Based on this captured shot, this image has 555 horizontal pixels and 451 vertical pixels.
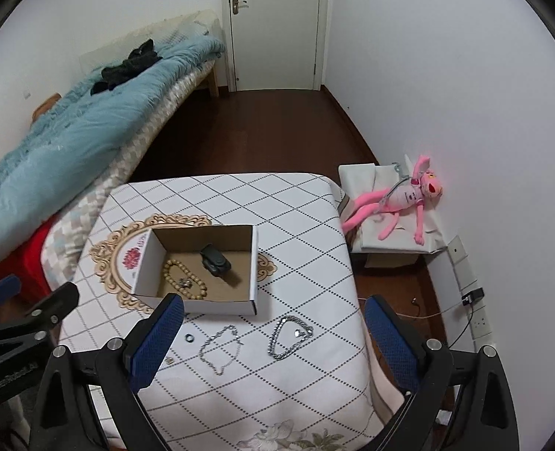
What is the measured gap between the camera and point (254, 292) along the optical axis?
0.277 metres

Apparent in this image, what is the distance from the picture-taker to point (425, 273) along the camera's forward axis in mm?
767

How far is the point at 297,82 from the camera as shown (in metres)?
1.979

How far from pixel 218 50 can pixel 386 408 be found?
2.143m

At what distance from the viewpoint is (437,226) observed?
67.6 cm

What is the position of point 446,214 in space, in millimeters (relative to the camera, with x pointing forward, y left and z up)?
(642, -596, 42)

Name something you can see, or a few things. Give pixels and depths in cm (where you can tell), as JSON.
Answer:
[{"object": "pink plush toy", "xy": [397, 199], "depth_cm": 75.2}, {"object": "thick silver bracelet", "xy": [288, 335]}, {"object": "open cardboard box", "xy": [254, 261], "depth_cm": 30.3}, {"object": "thin silver chain", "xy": [220, 344]}, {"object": "closed door", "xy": [275, 33]}, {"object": "wooden bead bracelet", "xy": [170, 276]}]

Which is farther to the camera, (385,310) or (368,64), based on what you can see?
(368,64)

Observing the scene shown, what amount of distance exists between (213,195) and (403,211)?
692mm

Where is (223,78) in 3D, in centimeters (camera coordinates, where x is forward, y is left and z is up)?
(187.7, 53.3, 147.2)

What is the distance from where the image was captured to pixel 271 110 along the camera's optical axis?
1711 mm

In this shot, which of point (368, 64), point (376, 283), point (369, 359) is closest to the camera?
point (369, 359)

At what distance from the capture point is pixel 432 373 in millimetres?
49

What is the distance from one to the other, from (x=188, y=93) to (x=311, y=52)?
135.6 centimetres

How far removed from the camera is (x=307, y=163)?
1272mm

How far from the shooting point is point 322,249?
399 millimetres

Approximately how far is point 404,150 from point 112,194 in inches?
43.80

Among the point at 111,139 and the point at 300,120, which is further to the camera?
the point at 300,120
